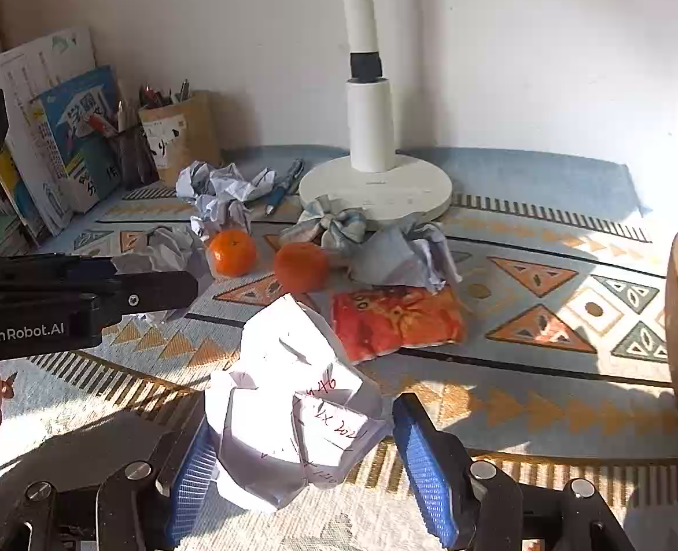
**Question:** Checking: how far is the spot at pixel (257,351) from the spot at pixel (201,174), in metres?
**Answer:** 0.330 m

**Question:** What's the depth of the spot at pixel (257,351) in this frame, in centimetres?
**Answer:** 10.3 cm

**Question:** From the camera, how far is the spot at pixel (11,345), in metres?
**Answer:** 0.077 m

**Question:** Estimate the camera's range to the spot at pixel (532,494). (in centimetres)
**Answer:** 6.6 cm

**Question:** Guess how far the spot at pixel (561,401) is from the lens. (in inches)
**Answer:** 6.8 in

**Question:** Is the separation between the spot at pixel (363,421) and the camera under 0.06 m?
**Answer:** no

